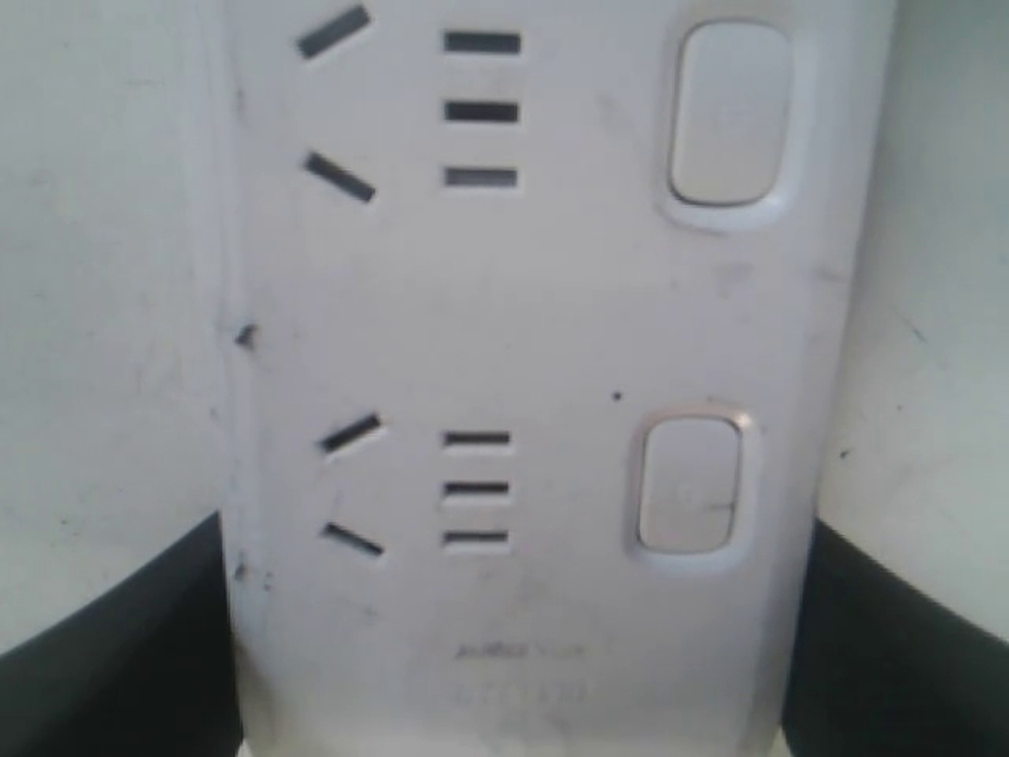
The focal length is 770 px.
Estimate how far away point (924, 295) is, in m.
0.11
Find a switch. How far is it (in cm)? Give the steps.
Position in the image: (733, 101)
Edges: (677, 108), (787, 119)
Apparent size = sqrt((787 - 677)^2 + (119 - 108)^2) = 111 px
Physical size ≈ 1.0 cm
Distance = focal length * physical size / apparent size = 770 * 1.0 / 111 = 6.9 cm
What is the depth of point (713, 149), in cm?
7.2
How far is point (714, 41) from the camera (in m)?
0.07
